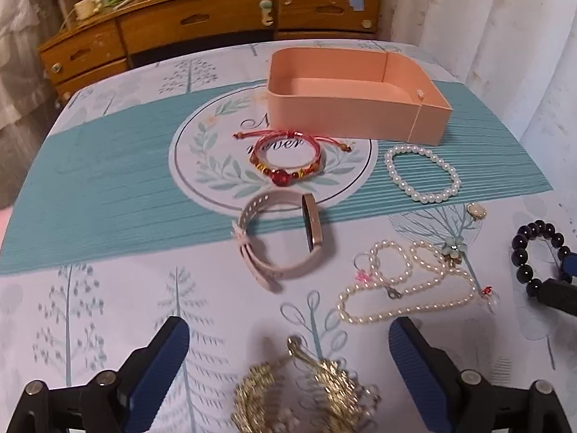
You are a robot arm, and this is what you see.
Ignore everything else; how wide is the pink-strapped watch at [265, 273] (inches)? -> 2.2
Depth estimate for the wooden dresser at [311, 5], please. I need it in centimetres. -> 66.2
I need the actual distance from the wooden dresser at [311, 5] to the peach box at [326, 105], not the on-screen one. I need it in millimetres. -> 747
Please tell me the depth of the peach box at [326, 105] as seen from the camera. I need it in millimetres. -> 230
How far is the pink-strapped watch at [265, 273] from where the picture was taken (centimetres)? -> 17.9
